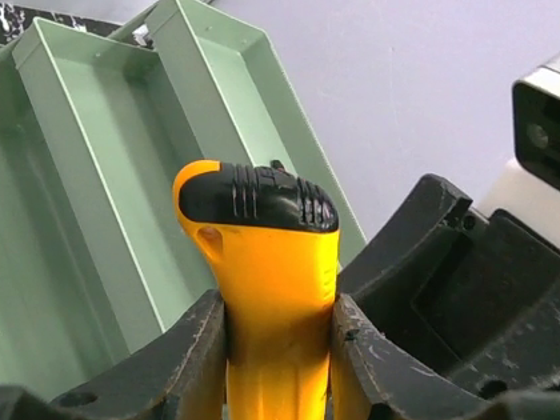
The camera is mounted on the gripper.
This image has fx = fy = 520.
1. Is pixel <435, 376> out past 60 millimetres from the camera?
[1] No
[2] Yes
2
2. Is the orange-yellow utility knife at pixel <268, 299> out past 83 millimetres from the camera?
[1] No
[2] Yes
2
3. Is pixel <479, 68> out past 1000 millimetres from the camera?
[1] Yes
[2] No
2
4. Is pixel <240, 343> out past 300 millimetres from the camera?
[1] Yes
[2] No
2
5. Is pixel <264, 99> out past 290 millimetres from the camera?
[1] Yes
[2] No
1
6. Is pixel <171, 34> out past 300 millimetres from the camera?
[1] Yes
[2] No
1
